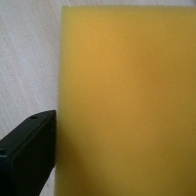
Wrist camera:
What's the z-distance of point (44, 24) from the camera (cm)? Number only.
13.1

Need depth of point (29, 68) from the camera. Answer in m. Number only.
0.128

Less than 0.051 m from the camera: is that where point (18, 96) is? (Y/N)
N

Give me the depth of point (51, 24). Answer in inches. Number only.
5.1

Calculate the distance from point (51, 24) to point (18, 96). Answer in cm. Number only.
4.6

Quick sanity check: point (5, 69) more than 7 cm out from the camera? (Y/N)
Y

